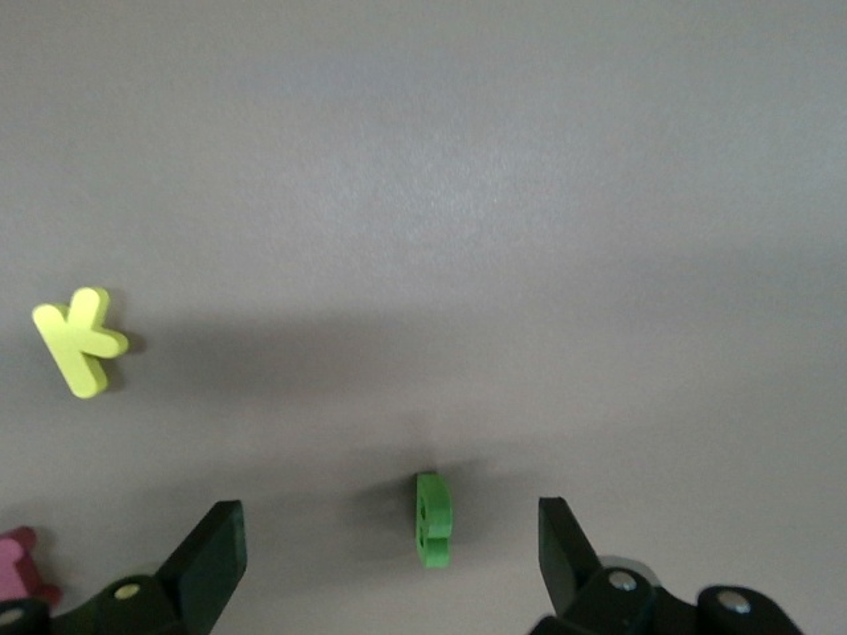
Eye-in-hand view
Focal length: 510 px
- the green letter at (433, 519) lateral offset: 0.013 m right.
